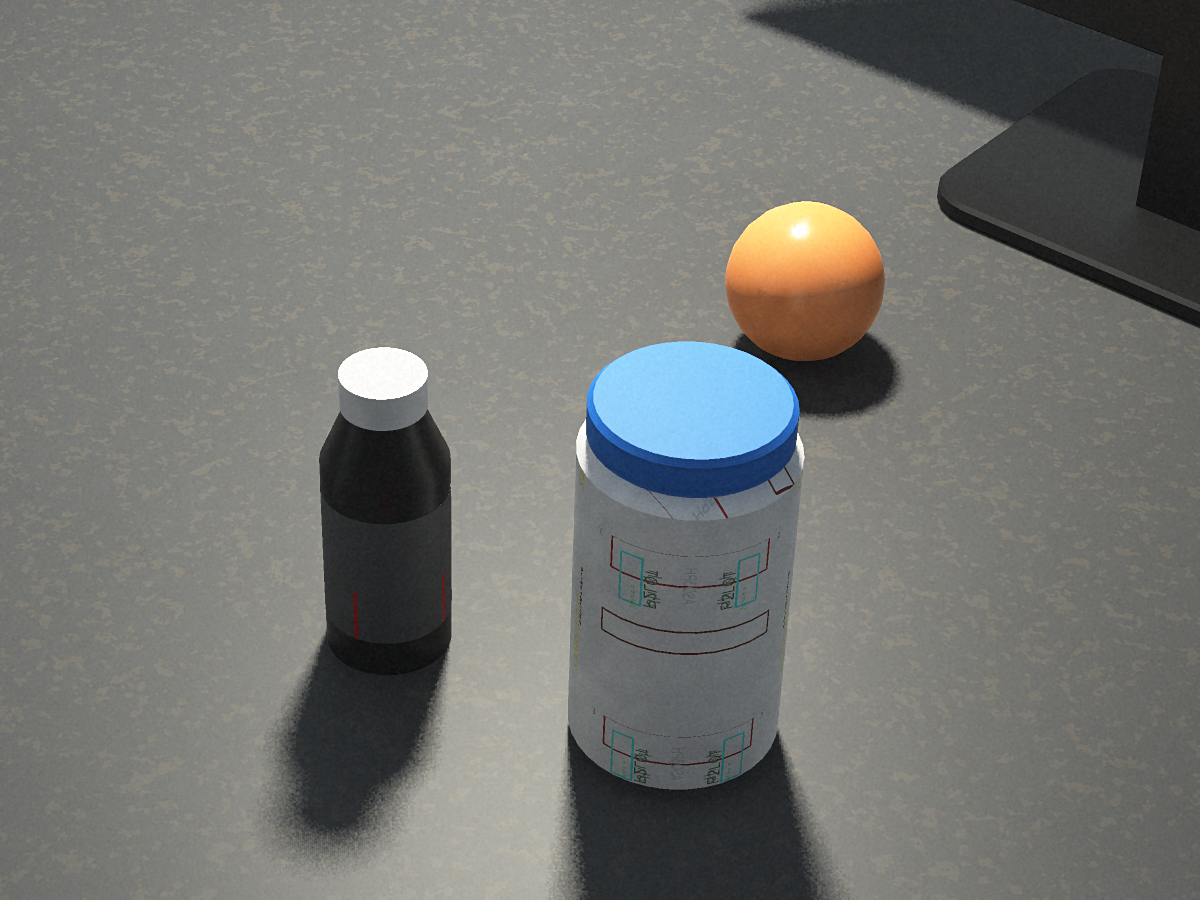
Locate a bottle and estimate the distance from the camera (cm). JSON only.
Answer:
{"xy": [386, 518], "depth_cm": 86.7}

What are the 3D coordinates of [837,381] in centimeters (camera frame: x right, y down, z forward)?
(9.8, -2.8, 106.2)

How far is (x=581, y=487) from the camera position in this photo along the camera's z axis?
32.04 inches

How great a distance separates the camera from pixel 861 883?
83.7 centimetres

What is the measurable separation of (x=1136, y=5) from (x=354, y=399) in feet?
1.549

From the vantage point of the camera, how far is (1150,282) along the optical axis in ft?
3.644

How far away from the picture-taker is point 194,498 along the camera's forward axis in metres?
0.987

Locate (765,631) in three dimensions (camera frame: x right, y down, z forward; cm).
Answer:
(5.4, 5.9, 83.3)

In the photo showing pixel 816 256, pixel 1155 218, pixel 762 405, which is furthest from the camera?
pixel 1155 218

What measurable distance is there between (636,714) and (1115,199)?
0.440 meters

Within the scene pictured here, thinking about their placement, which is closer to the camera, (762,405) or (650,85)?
(762,405)

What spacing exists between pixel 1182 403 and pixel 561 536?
0.895 feet

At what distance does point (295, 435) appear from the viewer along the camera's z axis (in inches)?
40.18

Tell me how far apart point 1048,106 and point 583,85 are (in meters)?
0.225

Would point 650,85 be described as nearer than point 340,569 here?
No

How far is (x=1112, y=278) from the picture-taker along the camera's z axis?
1119 mm

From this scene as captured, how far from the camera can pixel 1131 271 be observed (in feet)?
3.666

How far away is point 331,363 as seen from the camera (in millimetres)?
1061
